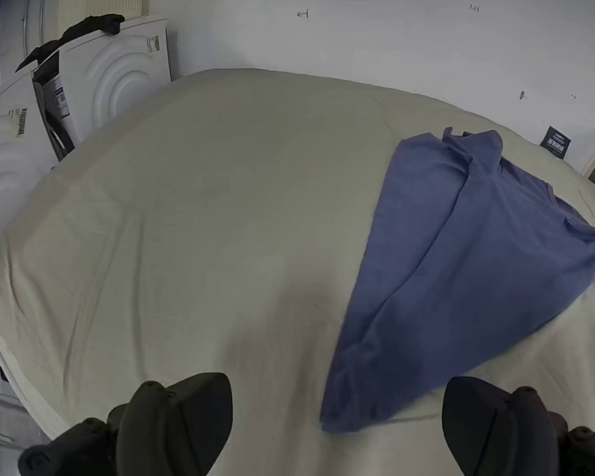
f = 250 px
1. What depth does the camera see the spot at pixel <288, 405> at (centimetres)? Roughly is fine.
It's about 14 cm away.
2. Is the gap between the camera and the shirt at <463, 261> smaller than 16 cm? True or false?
false
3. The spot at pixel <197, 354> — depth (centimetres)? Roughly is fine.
17 cm or so.
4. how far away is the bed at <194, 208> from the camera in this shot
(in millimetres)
280 mm or so.
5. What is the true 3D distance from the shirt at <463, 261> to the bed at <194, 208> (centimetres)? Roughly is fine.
Estimated: 31 cm.
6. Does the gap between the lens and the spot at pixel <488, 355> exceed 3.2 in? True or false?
true
